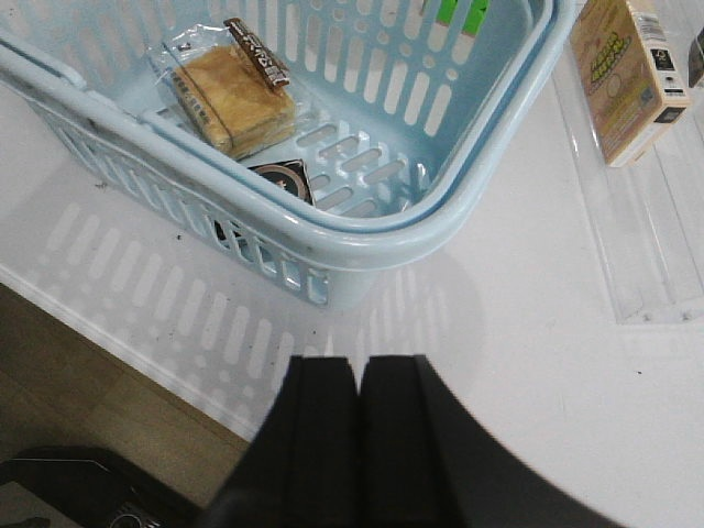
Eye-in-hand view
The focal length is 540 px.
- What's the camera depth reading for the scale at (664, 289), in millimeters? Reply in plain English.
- I can't find the scale in this picture.
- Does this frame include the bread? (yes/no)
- yes
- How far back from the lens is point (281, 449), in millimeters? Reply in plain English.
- It's roughly 84 millimetres from the lens.
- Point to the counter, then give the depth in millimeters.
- (528, 330), 408 millimetres
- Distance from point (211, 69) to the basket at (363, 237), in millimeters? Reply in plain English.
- It comes to 259 millimetres.
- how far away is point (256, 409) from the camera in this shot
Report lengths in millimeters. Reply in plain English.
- The depth is 366 millimetres.
